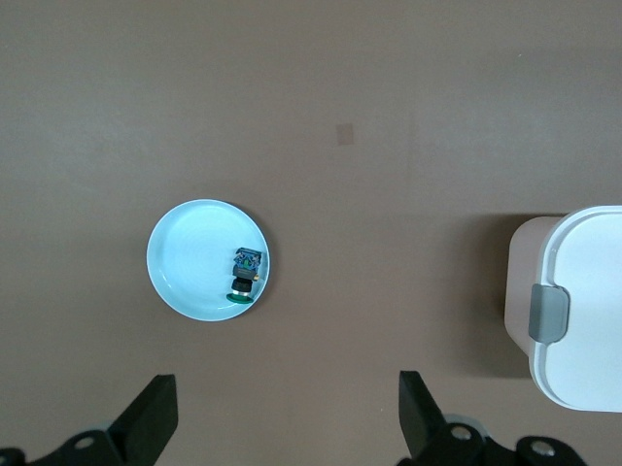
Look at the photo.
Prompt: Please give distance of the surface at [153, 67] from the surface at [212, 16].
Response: Approx. 0.111 m

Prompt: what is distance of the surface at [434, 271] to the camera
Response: Approx. 0.562 m

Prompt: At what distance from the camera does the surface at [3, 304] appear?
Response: Approx. 0.597 m

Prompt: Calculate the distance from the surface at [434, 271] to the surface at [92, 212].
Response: Approx. 0.525 m

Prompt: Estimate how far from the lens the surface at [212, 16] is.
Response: Approx. 0.523 m

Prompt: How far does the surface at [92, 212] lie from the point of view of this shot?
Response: Approx. 0.570 m

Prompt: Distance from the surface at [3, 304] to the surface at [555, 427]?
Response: Approx. 0.899 m

